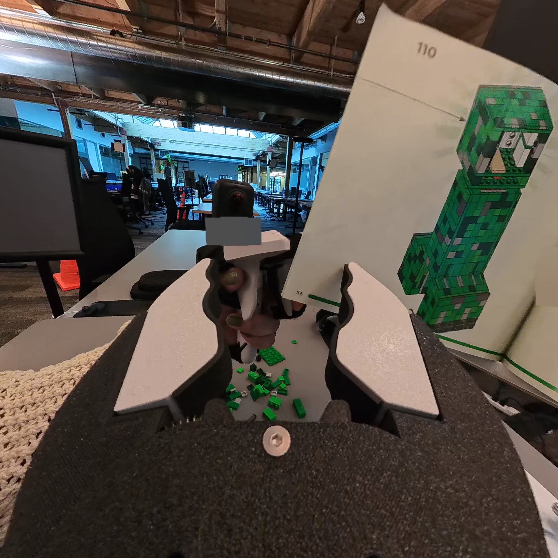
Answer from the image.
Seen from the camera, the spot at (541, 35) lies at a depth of 20.0 cm.
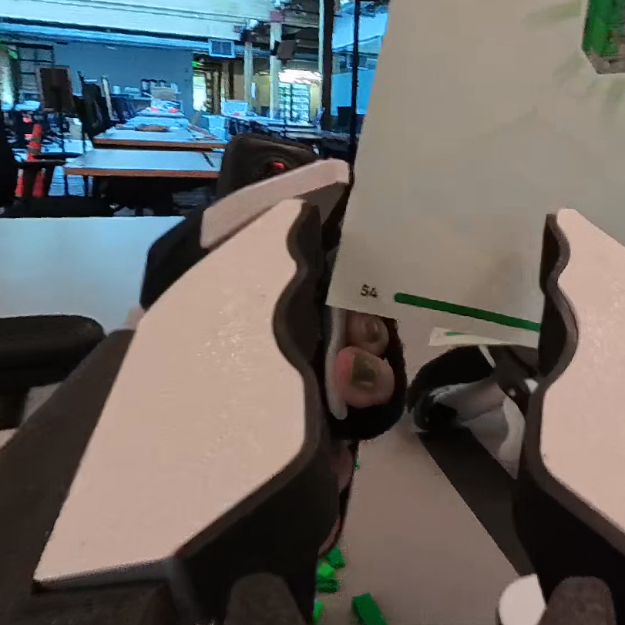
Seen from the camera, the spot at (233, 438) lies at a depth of 7.9 cm.
